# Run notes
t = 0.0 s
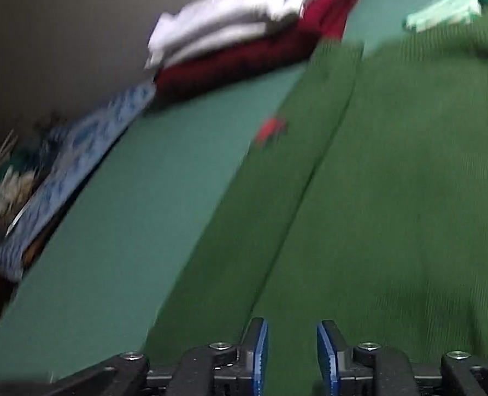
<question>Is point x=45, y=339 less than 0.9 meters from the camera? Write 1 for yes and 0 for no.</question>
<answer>1</answer>
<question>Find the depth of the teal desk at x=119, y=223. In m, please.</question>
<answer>roughly 0.414 meters</answer>
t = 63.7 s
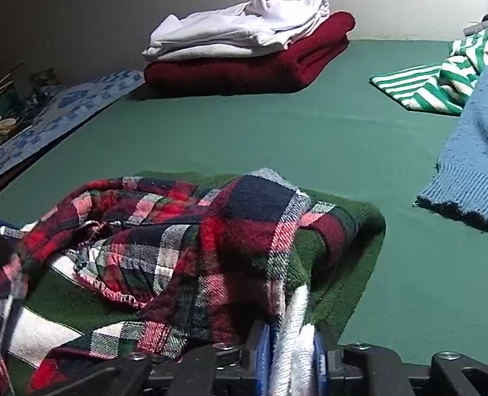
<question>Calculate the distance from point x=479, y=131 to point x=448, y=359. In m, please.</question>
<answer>roughly 0.297 meters</answer>
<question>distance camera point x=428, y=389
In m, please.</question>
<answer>roughly 0.078 meters</answer>
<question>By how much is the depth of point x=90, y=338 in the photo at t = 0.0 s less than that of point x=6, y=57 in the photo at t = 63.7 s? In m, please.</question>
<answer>0.902 meters</answer>
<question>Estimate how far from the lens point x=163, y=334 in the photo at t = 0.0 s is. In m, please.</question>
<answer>roughly 0.252 meters</answer>
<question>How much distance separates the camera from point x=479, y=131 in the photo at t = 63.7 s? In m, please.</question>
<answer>roughly 0.310 meters</answer>
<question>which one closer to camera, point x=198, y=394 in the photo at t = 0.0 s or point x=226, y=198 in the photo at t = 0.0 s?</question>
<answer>point x=198, y=394 in the photo at t = 0.0 s</answer>
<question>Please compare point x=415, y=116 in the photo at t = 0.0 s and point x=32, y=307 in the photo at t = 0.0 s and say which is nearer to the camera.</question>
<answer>point x=415, y=116 in the photo at t = 0.0 s</answer>
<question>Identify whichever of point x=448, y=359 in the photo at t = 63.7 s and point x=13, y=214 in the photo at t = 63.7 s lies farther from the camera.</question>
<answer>point x=13, y=214 in the photo at t = 63.7 s</answer>
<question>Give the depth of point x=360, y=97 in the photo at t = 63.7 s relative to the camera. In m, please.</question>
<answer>roughly 0.439 meters</answer>
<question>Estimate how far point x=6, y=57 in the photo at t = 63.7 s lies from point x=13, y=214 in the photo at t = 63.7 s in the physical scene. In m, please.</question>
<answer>roughly 1.092 meters</answer>
